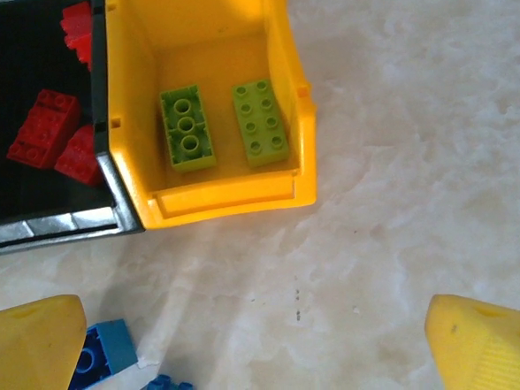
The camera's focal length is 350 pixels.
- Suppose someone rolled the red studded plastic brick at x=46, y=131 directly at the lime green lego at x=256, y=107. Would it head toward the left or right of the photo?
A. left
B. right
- B
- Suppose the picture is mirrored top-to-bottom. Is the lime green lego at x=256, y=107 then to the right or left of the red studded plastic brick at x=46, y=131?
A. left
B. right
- B
